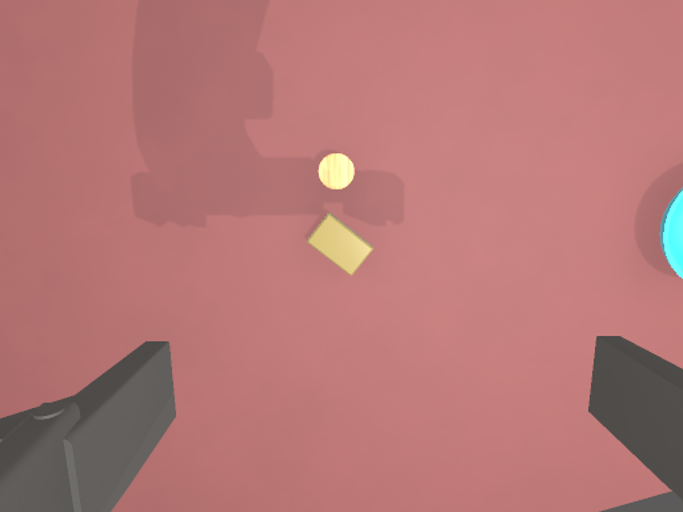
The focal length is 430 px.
Input: How far does the TCP still need to travel forward to reach the level of the surface at (339,26) in inches?
Output: 8.2
Input: How far laterally do the gripper fingers have to travel to be aligned with the block at (340,244) in inches?
Output: left 0.4
Input: the cylinder at (336,171) less than 11 in from the end effector fingertips
Output: Yes
Input: Gripper needs to face the surface at (247,90). What's the shift across and up/down in inches?
Output: left 2.9 and up 4.3
Input: How far does the surface at (170,304) sit to either side of the jaws in inches?
Output: left 5.5
